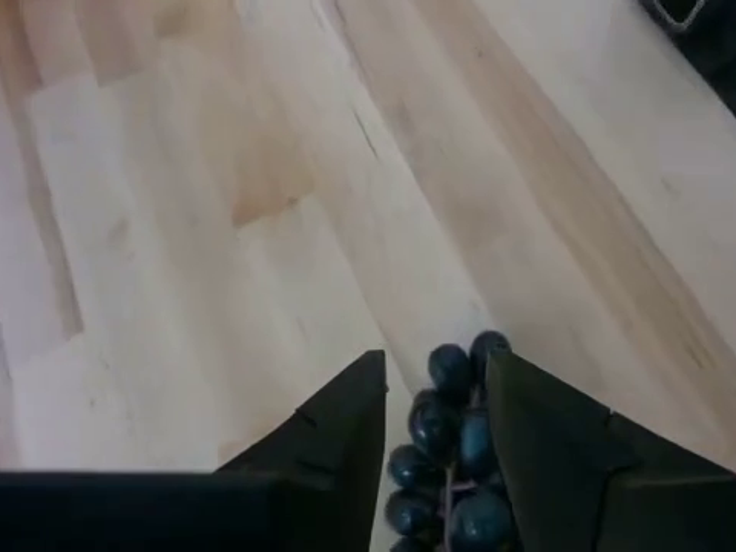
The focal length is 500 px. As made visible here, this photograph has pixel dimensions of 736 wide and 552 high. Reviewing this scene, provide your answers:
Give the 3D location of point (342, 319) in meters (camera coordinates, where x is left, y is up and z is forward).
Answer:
(0.011, -0.020, 0.225)

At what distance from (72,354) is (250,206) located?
0.112m

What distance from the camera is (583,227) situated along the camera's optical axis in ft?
0.707

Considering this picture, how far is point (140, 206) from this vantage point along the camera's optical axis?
0.264 meters

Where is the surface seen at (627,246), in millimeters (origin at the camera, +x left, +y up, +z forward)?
(-113, 13, 209)

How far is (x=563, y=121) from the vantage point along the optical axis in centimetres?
23.1

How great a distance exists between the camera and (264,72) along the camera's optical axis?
0.896 ft

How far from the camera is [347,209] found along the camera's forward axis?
240 millimetres

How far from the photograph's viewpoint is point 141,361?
0.782 ft

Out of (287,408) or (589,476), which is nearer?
(589,476)

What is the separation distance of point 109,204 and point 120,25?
118mm

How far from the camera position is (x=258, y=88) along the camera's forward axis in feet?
0.889

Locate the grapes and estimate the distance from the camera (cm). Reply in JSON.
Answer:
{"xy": [450, 437], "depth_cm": 17.5}

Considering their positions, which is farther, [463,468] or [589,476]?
[463,468]

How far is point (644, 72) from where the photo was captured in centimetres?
23.1

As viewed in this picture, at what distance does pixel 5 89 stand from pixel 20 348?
162 mm

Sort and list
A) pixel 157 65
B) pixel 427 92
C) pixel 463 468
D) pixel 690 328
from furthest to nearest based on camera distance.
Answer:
pixel 157 65, pixel 427 92, pixel 690 328, pixel 463 468

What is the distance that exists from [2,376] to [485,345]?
0.233 metres
